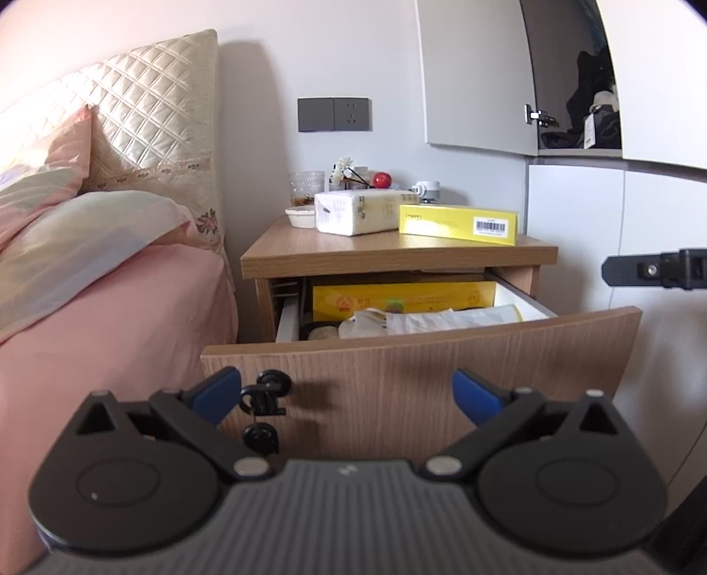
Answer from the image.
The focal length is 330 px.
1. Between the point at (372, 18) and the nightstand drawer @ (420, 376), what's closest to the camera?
nightstand drawer @ (420, 376)
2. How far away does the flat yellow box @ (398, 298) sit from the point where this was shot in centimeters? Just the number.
45.3
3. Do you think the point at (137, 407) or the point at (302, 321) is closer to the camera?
point at (137, 407)
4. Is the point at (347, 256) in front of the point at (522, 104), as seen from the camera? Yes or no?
Yes
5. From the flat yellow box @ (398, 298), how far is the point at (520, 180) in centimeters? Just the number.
69.1
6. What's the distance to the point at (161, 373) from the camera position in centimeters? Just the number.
29.7
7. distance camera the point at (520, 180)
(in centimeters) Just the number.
84.9
